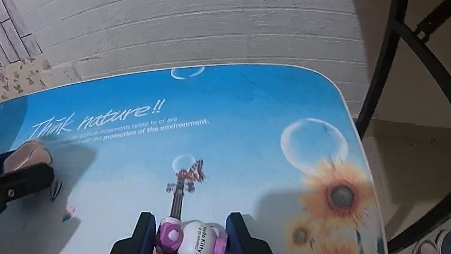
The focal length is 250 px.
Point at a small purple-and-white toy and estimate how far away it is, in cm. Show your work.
Pixel: (200, 244)
Endpoints: (157, 239), (226, 249)
Apparent size = sqrt((226 - 157)**2 + (249 - 239)**2) = 70 px
Real size ~ 3.1 cm
Depth = focal length * real size / apparent size = 250 * 3.1 / 70 = 11.1 cm
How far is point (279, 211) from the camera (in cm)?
13.2
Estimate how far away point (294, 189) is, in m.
0.138
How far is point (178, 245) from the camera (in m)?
0.105
